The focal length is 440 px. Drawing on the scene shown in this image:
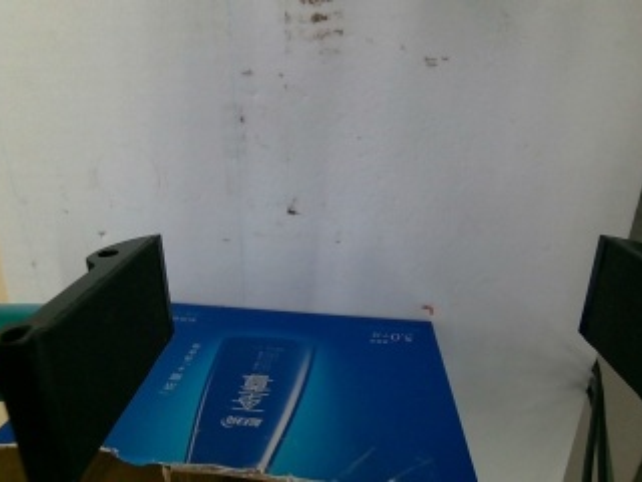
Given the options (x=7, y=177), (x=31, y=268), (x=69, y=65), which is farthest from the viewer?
(x=31, y=268)

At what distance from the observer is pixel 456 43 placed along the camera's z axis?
28.8 centimetres

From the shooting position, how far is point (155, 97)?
1.035 feet

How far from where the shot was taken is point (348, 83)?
11.87 inches

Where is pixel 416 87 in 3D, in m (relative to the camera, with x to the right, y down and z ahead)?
(0.066, -0.106, 0.299)

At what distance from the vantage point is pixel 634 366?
0.265 ft

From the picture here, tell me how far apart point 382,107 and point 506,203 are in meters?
0.117

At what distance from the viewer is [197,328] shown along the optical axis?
0.332 metres

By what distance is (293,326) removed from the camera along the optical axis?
340 mm

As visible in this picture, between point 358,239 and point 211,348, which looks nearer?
point 211,348

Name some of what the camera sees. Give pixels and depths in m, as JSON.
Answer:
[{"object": "open cardboard box", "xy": [313, 392], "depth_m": 0.265}]

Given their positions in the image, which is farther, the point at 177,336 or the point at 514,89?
the point at 177,336

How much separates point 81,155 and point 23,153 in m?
0.046

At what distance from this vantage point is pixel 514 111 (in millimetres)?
299

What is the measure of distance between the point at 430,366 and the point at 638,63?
248 mm

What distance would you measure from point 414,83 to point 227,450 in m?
0.254

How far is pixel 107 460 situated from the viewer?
21.8cm

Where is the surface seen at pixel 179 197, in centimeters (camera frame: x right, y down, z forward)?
(-10.8, -3.3, 33.8)
